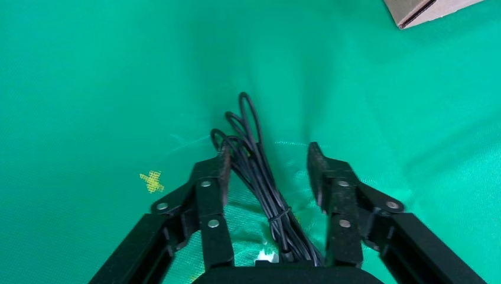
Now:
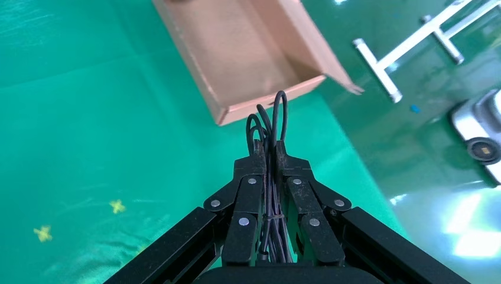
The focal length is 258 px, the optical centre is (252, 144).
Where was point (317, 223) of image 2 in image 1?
on the gripper
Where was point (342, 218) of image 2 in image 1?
on the gripper
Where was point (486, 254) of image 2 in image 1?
out of view
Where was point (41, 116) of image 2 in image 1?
out of view
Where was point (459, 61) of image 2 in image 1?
out of view
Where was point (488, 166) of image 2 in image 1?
out of view
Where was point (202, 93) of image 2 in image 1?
out of view
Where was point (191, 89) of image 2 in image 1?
out of view
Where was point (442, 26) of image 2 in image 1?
out of view
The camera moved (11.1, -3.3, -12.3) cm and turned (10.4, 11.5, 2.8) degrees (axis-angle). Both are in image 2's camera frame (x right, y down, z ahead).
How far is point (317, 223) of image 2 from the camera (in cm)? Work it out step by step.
Same point in image 1: it moves with the camera, so can't triangulate
Depth by eye ~ 8.8 cm
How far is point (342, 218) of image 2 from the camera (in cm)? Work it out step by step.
Same point in image 1: it moves with the camera, so can't triangulate
Depth by eye ~ 9.4 cm
